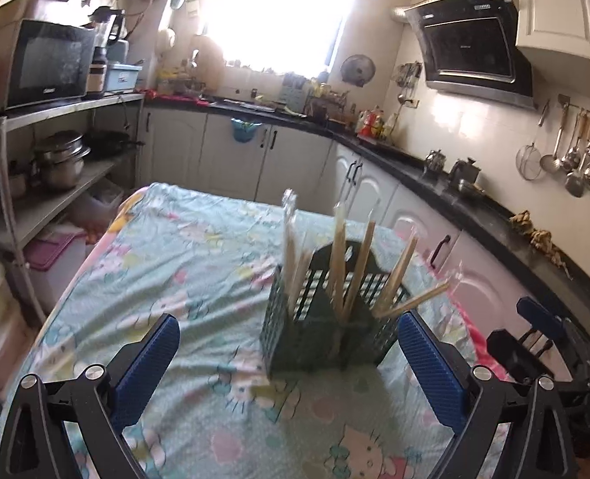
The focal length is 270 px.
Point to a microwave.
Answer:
(45,67)

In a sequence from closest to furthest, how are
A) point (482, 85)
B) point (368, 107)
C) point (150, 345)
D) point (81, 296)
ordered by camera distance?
point (150, 345) < point (81, 296) < point (482, 85) < point (368, 107)

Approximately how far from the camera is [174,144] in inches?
58.93

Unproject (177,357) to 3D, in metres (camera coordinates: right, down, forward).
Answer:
(-0.141, 0.143, 0.282)

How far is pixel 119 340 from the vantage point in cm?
26.7

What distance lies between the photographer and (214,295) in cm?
39.0

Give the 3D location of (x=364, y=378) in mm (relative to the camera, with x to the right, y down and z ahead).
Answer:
(97, 191, 328)

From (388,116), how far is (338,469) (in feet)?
7.603

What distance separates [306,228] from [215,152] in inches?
46.52

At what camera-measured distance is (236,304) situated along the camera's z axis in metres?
0.387

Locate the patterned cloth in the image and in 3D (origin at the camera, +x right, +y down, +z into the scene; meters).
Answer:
[206, 272], at (-0.147, 0.055, 0.431)

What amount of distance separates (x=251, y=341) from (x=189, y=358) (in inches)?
3.44

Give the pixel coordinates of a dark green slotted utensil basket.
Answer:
(320, 316)

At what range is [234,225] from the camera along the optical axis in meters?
0.588

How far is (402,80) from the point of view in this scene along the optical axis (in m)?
1.795

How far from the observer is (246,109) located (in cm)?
157.5

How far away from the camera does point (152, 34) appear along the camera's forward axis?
125.1 centimetres

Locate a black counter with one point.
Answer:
(481, 210)

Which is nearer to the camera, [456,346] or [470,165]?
[456,346]

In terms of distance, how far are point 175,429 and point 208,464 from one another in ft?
0.165

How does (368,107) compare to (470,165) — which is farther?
(368,107)
